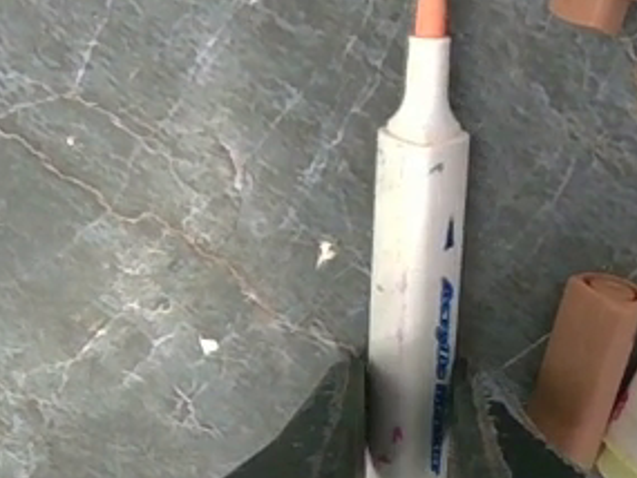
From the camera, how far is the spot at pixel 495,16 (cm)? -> 13.2 centimeters.
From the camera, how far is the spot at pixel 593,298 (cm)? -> 13.8 centimeters.
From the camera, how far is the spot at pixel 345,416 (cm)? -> 11.7 centimeters.
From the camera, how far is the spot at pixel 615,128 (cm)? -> 13.5 centimeters.
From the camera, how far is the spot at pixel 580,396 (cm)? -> 14.1 centimeters.
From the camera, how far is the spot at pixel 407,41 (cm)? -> 13.4 centimeters.
